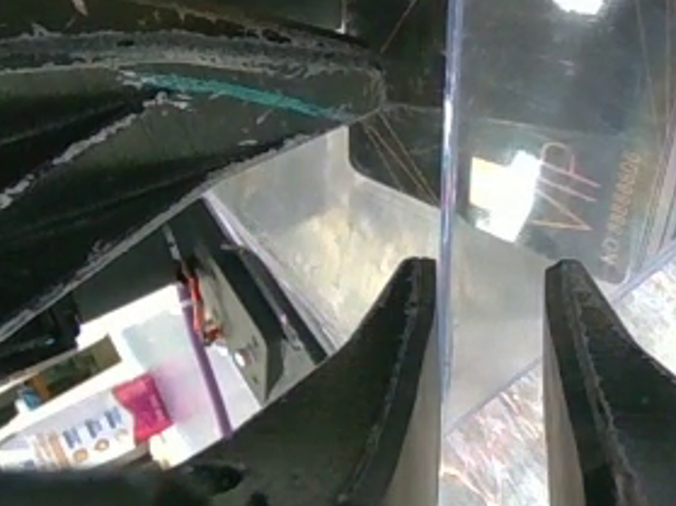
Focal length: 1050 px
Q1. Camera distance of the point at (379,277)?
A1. 34.0 cm from the camera.

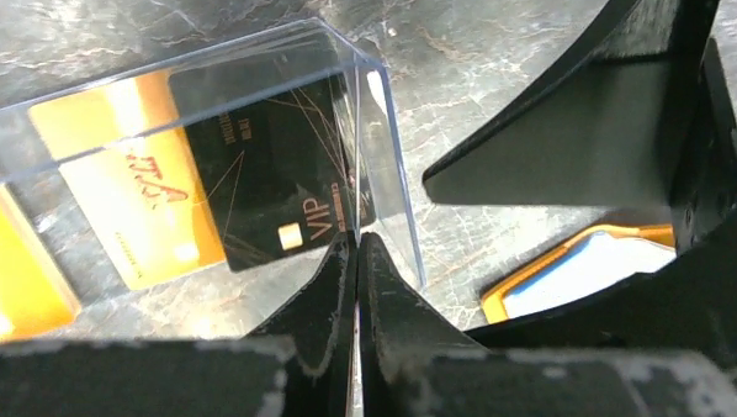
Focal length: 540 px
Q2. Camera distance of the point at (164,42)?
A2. 18.6 cm from the camera.

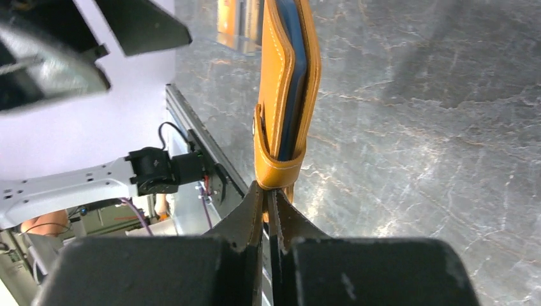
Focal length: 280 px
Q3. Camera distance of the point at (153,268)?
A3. 3.2 cm from the camera.

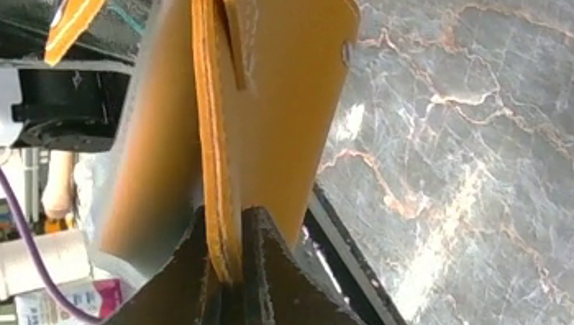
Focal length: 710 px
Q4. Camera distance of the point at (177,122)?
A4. 12.7 cm from the camera.

